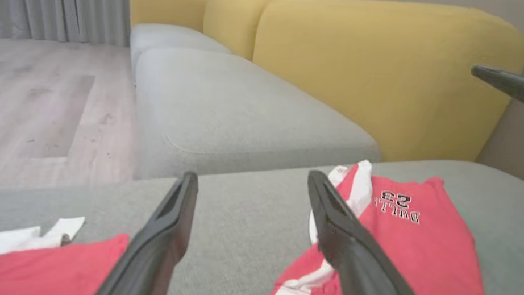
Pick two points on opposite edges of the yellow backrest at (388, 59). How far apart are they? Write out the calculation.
Physical span: about 44.0 cm
Endpoints: (382, 154), (392, 2)
Span in the image = sqrt((392 - 382)^2 + (154 - 2)^2) = 152 px
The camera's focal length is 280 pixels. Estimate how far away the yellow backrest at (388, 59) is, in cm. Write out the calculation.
Distance = focal length * physical span / span in the image = 280 * 44.0 / 152 = 81.1 cm
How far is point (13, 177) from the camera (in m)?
0.866
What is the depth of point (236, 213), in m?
0.309
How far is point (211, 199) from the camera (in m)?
0.328
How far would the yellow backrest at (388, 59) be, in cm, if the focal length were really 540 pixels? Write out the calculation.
Distance = focal length * physical span / span in the image = 540 * 44.0 / 152 = 156.3 cm
